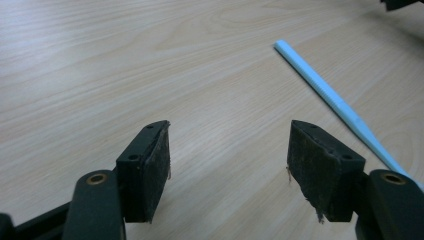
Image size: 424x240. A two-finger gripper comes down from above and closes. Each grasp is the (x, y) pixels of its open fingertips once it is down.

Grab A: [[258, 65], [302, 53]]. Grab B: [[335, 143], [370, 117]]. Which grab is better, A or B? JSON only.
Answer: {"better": "B", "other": "off_balance"}

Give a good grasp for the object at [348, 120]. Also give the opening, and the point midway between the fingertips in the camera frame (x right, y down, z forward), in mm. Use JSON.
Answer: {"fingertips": [[309, 115], [345, 90]], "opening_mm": 61, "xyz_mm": [100, -16, 185]}

